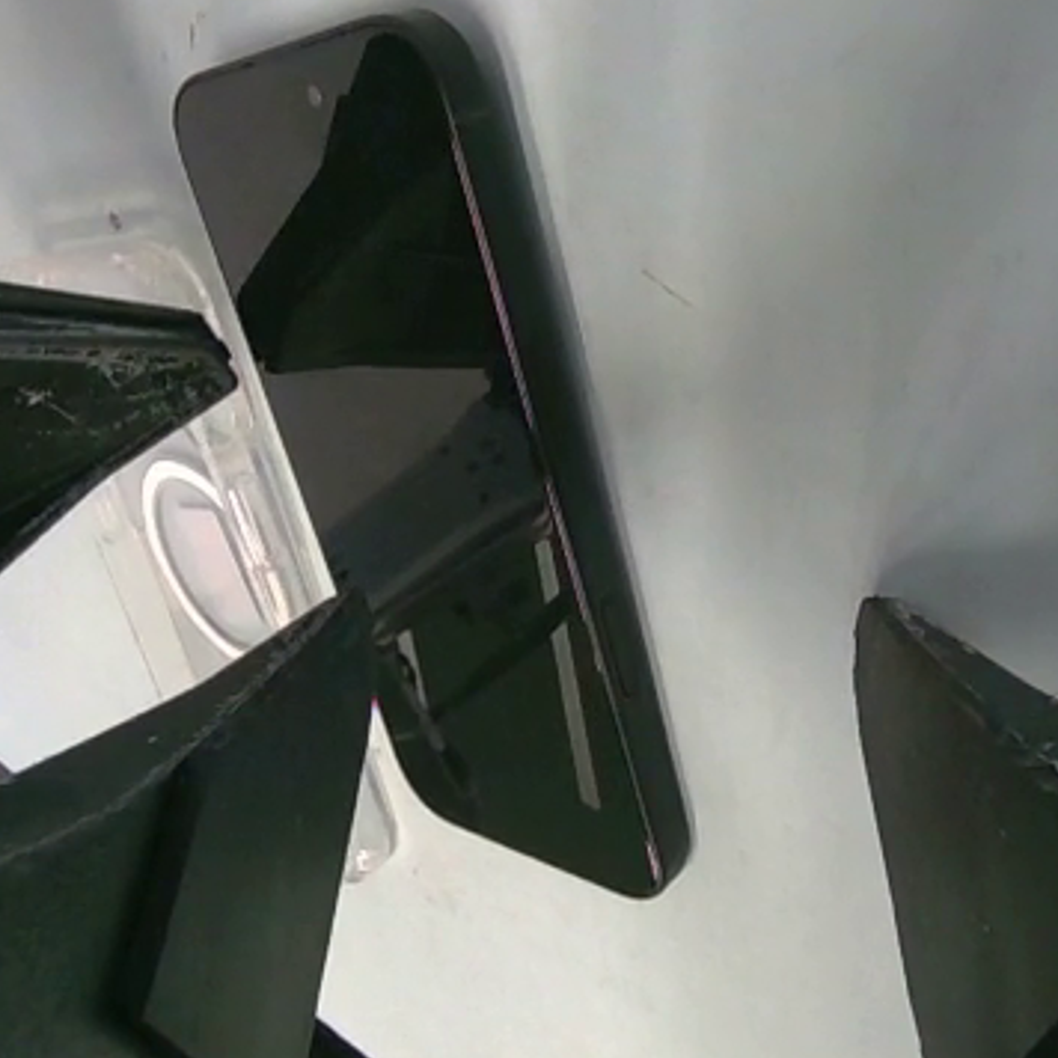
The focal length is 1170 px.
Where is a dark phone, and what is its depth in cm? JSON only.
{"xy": [355, 170], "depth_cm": 16.6}
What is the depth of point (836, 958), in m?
0.18
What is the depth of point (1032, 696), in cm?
10.5
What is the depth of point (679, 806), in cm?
19.2
